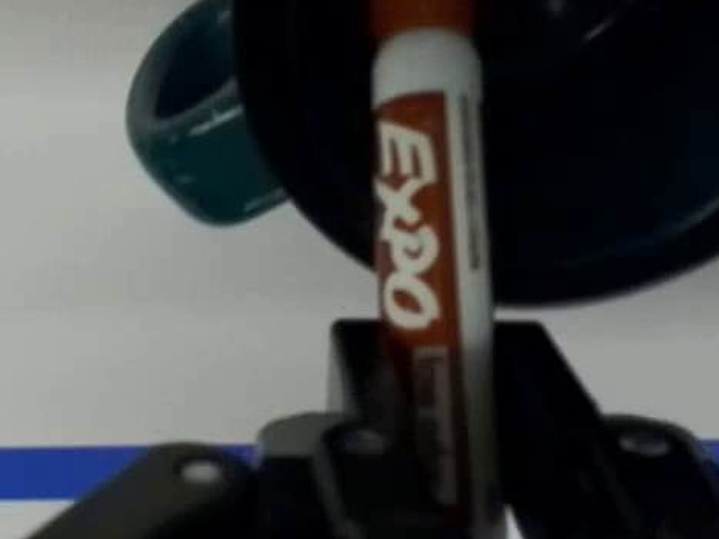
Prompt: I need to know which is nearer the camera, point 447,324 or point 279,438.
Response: Point 279,438.

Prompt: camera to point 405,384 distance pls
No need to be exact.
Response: About 0.16 m.

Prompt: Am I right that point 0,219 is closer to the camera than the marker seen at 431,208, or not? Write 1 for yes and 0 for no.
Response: 0

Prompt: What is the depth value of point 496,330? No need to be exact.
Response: About 0.17 m.

